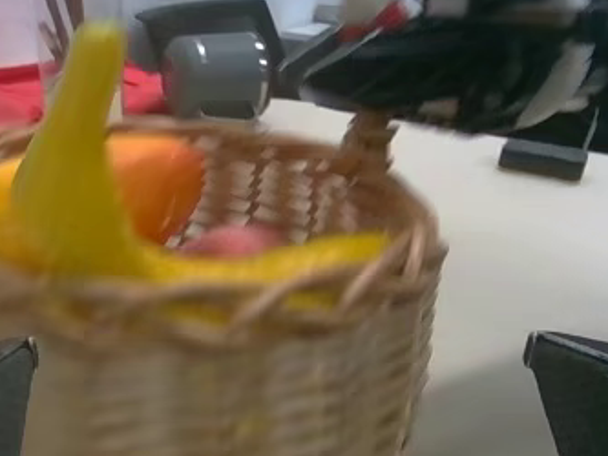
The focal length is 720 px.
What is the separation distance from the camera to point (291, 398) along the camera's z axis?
0.589 feet

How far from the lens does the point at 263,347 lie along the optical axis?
0.168 m

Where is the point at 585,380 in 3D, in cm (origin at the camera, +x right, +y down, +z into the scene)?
(3.5, 1.9, 9.3)

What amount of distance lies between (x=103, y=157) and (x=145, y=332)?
0.042 m

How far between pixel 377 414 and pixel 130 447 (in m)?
0.079

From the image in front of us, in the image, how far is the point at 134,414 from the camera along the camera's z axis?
161 mm

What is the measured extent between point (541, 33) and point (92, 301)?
0.629 feet

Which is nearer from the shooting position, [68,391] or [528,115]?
[68,391]

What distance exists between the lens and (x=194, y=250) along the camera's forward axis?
0.907 ft

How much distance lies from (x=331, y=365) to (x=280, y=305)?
0.083 feet

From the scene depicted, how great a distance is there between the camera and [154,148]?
273 mm

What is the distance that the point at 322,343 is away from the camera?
17.8 centimetres

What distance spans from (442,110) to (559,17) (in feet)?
0.159

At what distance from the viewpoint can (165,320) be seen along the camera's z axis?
0.157 metres

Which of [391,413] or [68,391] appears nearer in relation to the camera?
[68,391]

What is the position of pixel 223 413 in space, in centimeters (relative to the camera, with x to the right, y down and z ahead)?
(-1.9, 4.5, 16.9)

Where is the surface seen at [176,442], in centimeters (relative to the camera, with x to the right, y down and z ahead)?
(-3.1, 5.2, 16.7)

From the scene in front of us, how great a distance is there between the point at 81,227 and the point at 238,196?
6.07 inches

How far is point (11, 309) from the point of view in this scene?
0.153m

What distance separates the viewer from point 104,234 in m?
0.169
